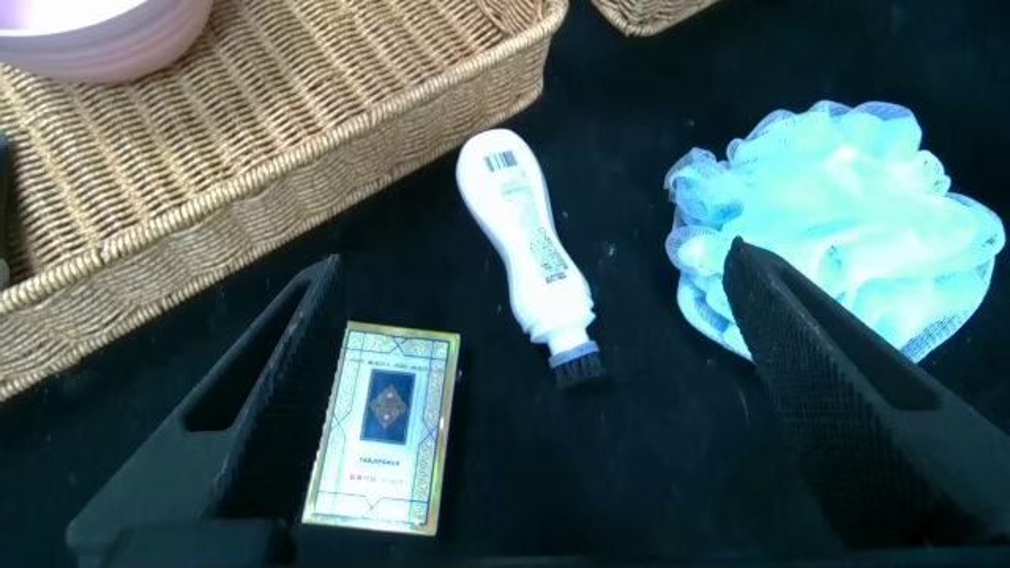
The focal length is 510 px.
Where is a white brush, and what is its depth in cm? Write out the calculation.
Pixel: (529, 253)
Edges: (481, 135), (573, 358)
Apparent size = sqrt((573 - 481)**2 + (358 - 135)**2) = 241 px
Real size ~ 13.4 cm
Depth = focal length * real size / apparent size = 510 * 13.4 / 241 = 28.4 cm
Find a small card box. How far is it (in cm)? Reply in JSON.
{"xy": [387, 423], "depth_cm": 24.6}
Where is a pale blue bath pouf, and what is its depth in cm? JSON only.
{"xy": [837, 221], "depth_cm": 21.9}
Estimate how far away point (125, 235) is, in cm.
21.3
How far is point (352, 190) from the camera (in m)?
0.293
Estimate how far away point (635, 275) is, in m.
0.307
